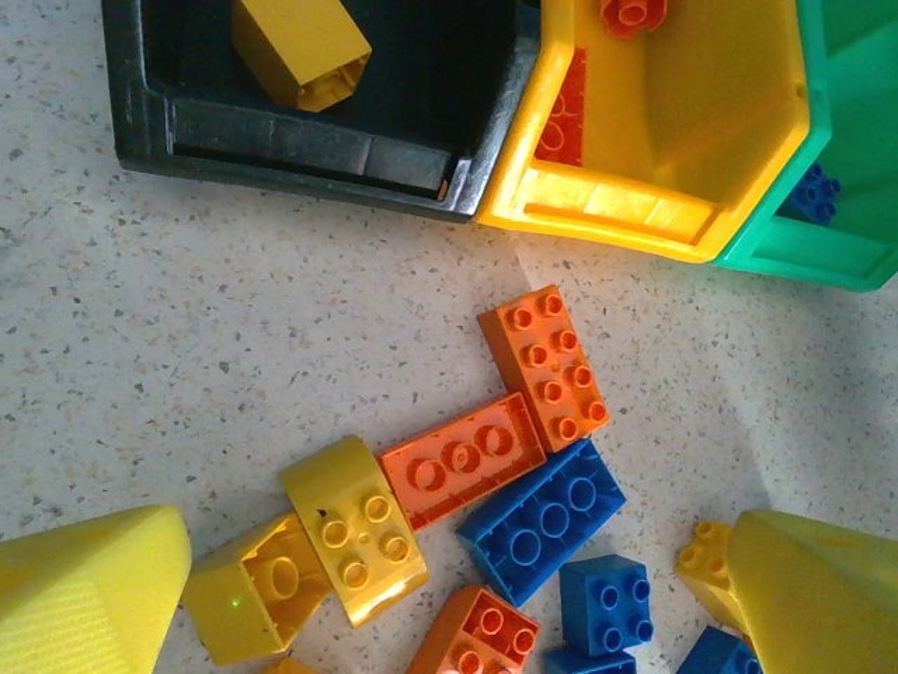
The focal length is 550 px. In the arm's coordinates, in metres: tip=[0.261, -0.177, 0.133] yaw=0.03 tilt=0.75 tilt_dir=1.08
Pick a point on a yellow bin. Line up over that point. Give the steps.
Yellow bin: pixel (618, 211)
Where the gripper would land: (331, 479)
Gap right in the image: about 0.107 m
Gap up in the image: about 0.105 m
Image right, in the arm's axes = (cos(yaw), sin(yaw)) = (cos(0.03), sin(0.03)) = (1.000, 0.030)
Image up, in the arm's axes = (-sin(yaw), cos(yaw)) = (-0.030, 1.000)
Move = gap right * image right + gap up * image up = 0.107 * (1.000, 0.030) + 0.105 * (-0.030, 1.000) = (0.104, 0.108) m
Goal = tip + move = (0.261, -0.177) + (0.104, 0.108) = (0.365, -0.069) m
Distance to move = sqrt(0.104^2 + 0.108^2) = 0.150 m
Lined up before the move (within 0.02 m)? 0.150 >= 0.02, so no
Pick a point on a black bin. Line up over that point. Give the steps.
Black bin: pixel (279, 142)
Where the gripper would land: (331, 479)
Gap right in the image: about -0.025 m
Gap up in the image: about 0.109 m
Image right, in the arm's axes = (cos(yaw), sin(yaw)) = (cos(0.03), sin(0.03)) = (1.000, 0.030)
Image up, in the arm's axes = (-sin(yaw), cos(yaw)) = (-0.030, 1.000)
Move = gap right * image right + gap up * image up = -0.025 * (1.000, 0.030) + 0.109 * (-0.030, 1.000) = (-0.028, 0.108) m
Goal = tip + move = (0.261, -0.177) + (-0.028, 0.108) = (0.233, -0.069) m
Distance to move = sqrt((-0.028)^2 + 0.108^2) = 0.112 m
Lined up before the move (within 0.02 m)? 0.112 >= 0.02, so no
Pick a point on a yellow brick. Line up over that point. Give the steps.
Yellow brick: pixel (300, 49)
Where the gripper would land: (331, 479)
Gap right in the image: about -0.020 m
Gap up in the image: about 0.147 m
Image right, in the arm's axes = (cos(yaw), sin(yaw)) = (cos(0.03), sin(0.03)) = (1.000, 0.030)
Image up, in the arm's axes = (-sin(yaw), cos(yaw)) = (-0.030, 1.000)
Move = gap right * image right + gap up * image up = -0.020 * (1.000, 0.030) + 0.147 * (-0.030, 1.000) = (-0.024, 0.146) m
Goal = tip + move = (0.261, -0.177) + (-0.024, 0.146) = (0.237, -0.031) m
Distance to move = sqrt((-0.024)^2 + 0.146^2) = 0.148 m
Lined up before the move (within 0.02 m)? 0.148 >= 0.02, so no
